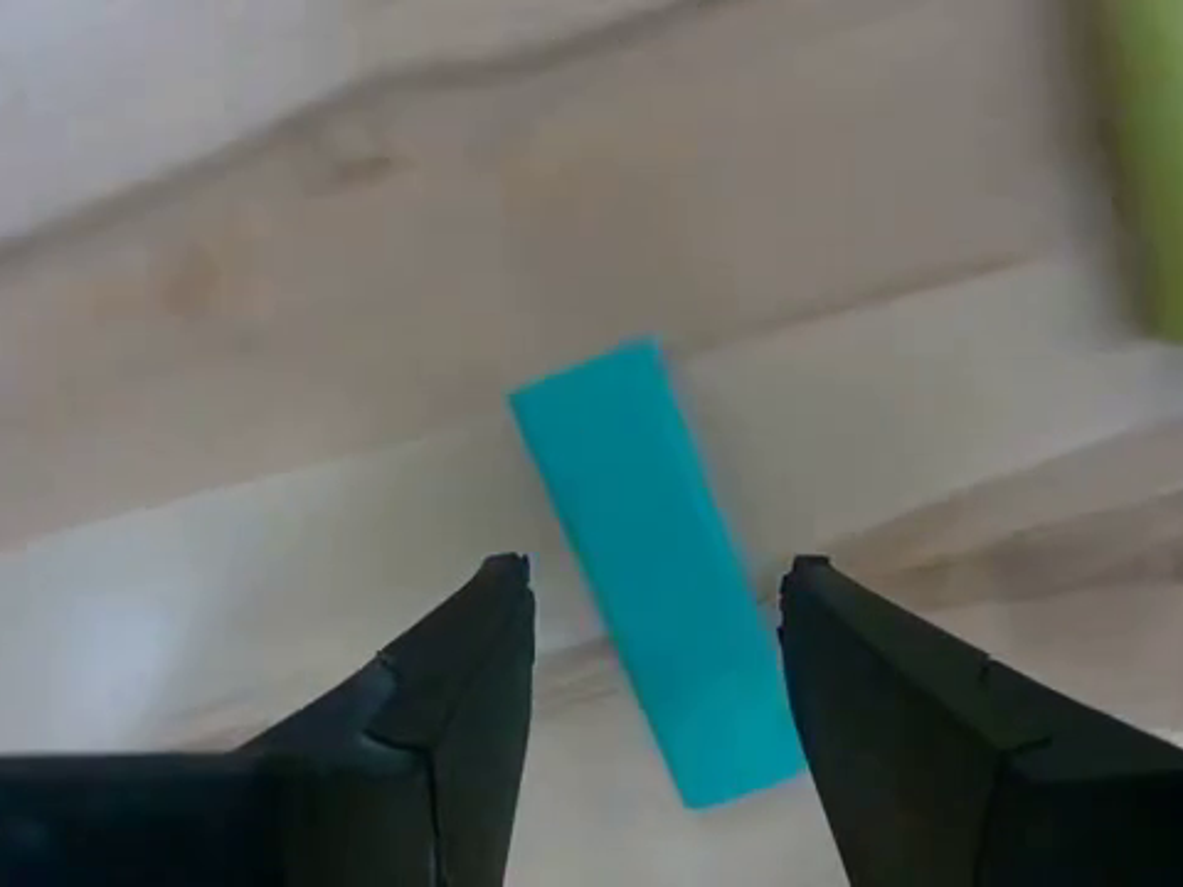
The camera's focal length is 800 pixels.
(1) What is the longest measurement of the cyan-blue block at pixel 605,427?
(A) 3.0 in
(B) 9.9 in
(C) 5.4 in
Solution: A
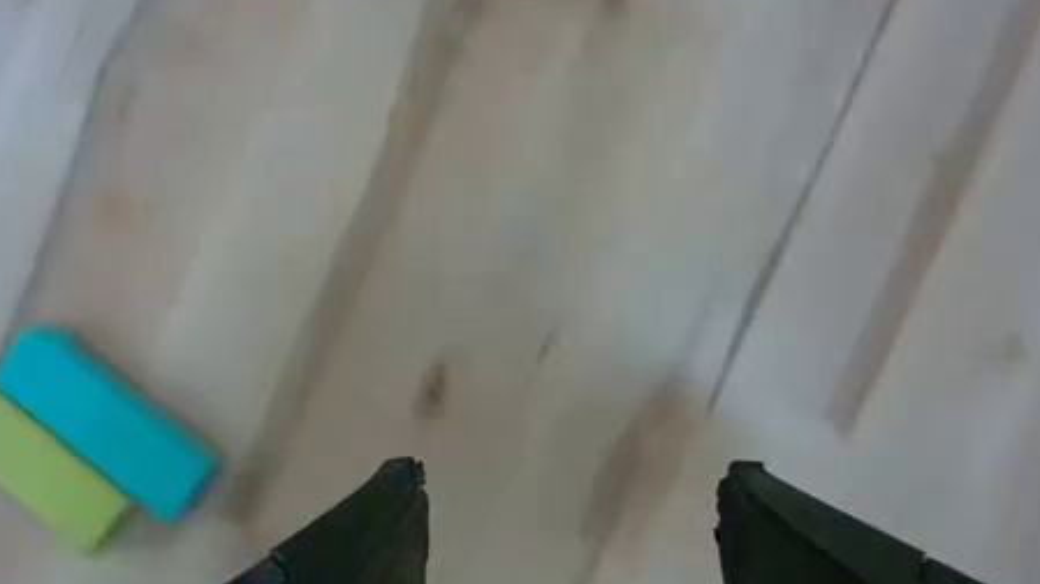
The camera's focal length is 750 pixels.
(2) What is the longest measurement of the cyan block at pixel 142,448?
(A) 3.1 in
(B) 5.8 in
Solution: A
